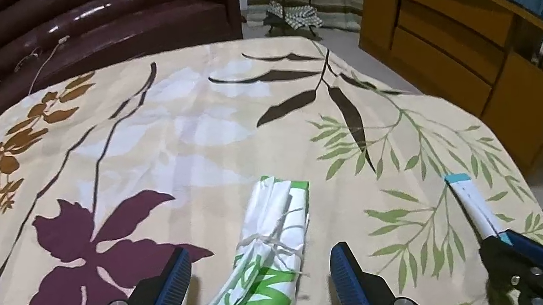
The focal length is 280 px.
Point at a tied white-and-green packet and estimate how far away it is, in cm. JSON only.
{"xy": [257, 298], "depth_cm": 10.3}
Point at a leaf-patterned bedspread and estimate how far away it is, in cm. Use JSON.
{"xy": [71, 201], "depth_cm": 16.4}
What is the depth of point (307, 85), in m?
0.269
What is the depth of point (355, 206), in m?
0.154
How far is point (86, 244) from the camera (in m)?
0.143
